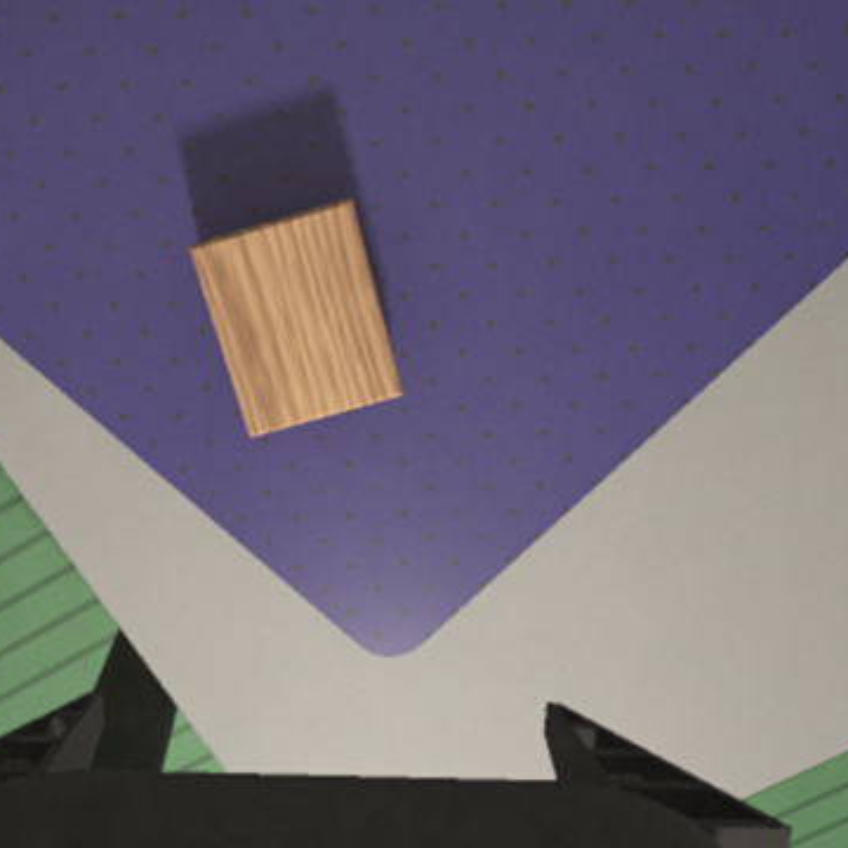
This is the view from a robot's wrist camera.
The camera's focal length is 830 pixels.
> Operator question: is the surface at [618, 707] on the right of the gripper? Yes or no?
Yes.
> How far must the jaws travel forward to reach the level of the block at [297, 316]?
12.0 cm.
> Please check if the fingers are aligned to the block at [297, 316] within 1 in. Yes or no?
No.
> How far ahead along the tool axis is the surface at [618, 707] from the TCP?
15.2 cm.
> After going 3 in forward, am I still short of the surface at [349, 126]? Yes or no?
Yes.
